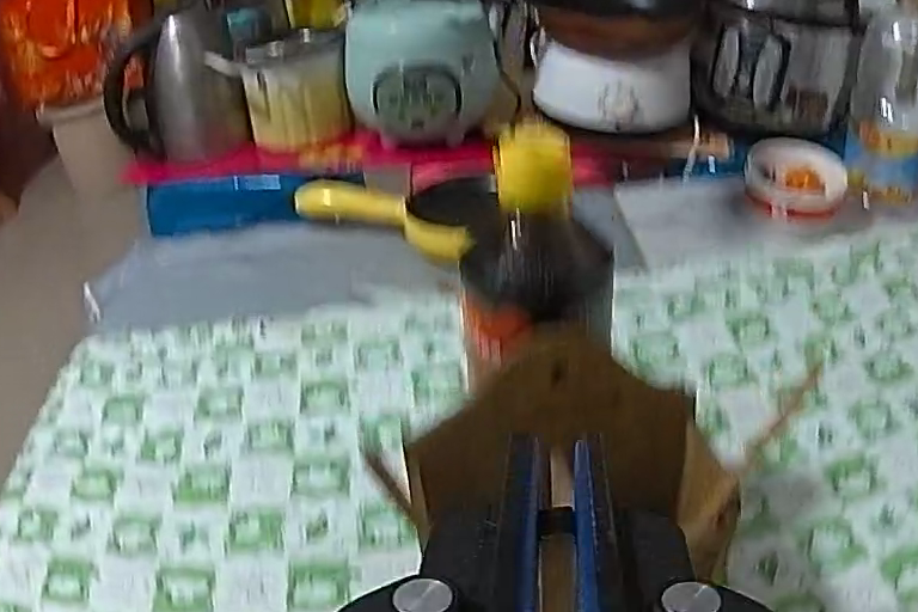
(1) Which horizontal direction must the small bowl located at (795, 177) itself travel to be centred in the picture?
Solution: Left.
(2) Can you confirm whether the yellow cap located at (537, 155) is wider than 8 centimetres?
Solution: No.
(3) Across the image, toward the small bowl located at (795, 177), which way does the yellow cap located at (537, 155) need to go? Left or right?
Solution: Right.
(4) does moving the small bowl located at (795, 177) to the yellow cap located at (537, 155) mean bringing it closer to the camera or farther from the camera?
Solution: Closer.
